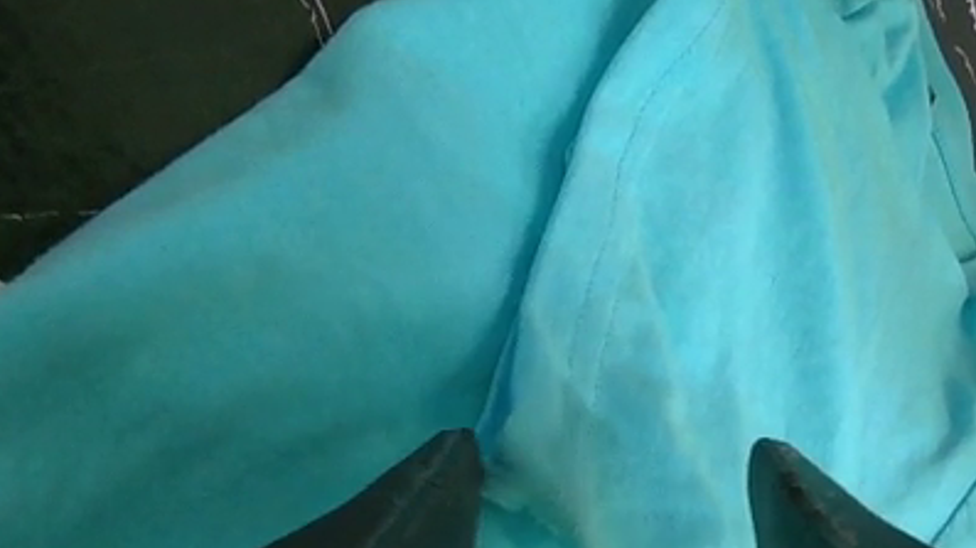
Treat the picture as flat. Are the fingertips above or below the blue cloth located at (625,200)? Below.
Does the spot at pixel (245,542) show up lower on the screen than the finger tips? Yes.
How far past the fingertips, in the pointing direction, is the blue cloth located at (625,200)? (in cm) 6.1 cm.
